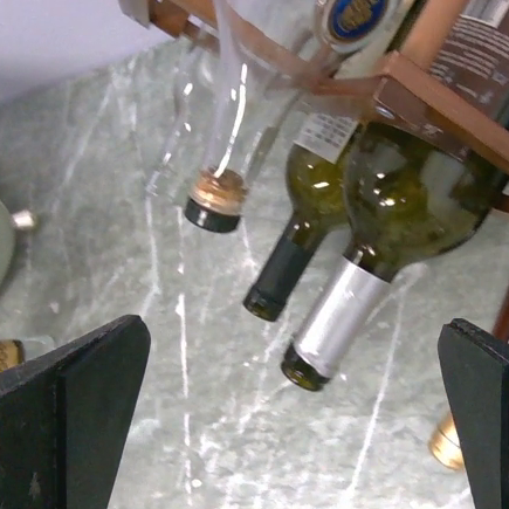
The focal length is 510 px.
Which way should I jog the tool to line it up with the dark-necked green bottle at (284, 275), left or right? The answer is left.
